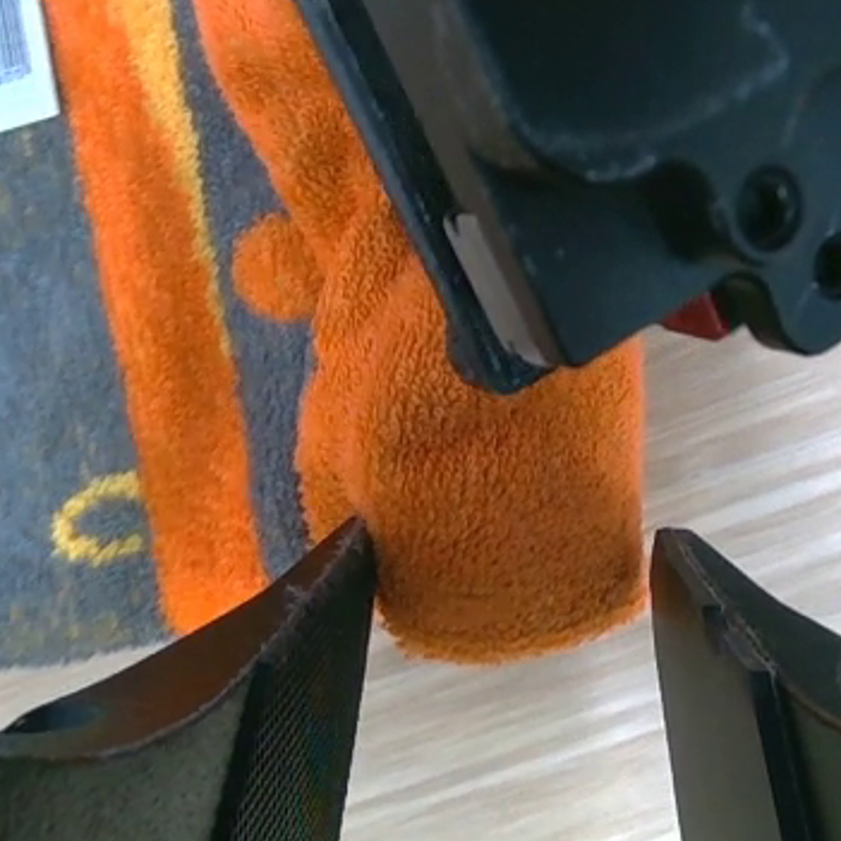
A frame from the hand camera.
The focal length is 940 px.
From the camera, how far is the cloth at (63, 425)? ~163 mm
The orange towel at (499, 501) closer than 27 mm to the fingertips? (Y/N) Y
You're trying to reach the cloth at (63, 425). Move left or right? left
